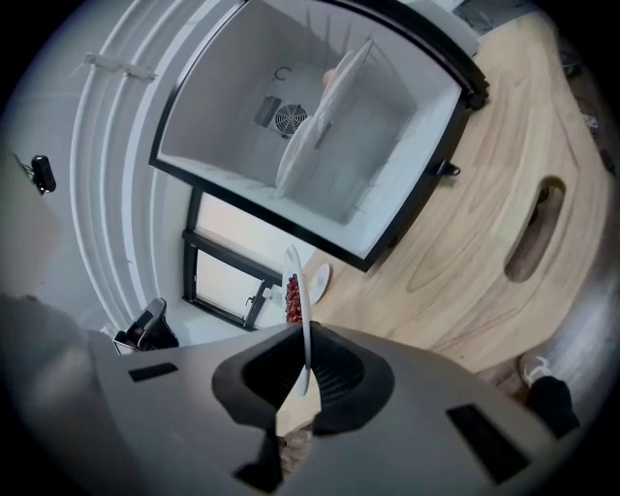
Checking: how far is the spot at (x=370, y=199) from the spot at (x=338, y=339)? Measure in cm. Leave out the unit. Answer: 28.7
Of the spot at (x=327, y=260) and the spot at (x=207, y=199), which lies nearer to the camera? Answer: spot at (x=327, y=260)
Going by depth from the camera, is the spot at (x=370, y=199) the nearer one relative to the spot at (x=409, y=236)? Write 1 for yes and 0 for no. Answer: 0
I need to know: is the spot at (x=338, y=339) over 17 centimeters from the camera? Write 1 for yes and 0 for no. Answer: 0
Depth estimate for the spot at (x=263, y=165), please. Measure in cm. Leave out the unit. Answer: 35.2
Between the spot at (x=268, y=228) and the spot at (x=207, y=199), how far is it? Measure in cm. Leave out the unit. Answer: 56.9
